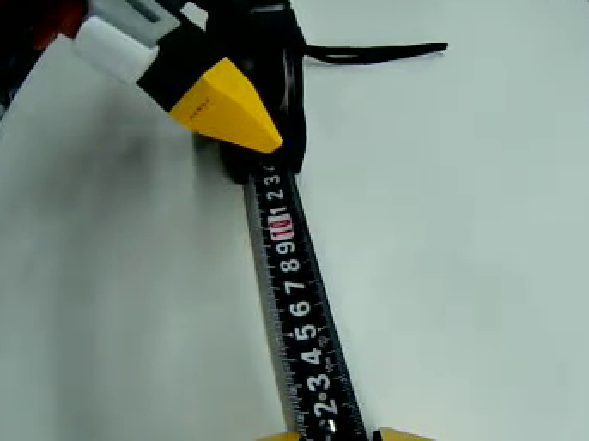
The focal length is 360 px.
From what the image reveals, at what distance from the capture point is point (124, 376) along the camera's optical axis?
0.438ft

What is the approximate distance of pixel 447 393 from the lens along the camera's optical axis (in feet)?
0.399

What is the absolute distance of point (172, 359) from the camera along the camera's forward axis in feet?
0.451

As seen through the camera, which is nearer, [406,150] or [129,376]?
[129,376]

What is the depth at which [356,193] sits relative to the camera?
182mm

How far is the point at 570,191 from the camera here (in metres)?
0.180

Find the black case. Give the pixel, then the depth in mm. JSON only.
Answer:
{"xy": [272, 30], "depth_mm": 145}

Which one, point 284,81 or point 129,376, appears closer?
point 129,376

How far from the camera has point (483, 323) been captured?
13.7cm

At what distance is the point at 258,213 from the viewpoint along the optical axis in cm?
16.7

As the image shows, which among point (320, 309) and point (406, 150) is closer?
point (320, 309)

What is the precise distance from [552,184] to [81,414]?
0.282 metres

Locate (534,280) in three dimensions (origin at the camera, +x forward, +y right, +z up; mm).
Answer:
(147, 116, -27)

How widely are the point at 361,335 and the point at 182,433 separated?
0.272 feet

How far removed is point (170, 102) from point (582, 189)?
0.783 ft

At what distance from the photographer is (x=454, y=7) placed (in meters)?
0.354

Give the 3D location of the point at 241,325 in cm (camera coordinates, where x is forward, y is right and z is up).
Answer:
(14.5, -2.3, -4.3)

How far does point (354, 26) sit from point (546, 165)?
212 millimetres
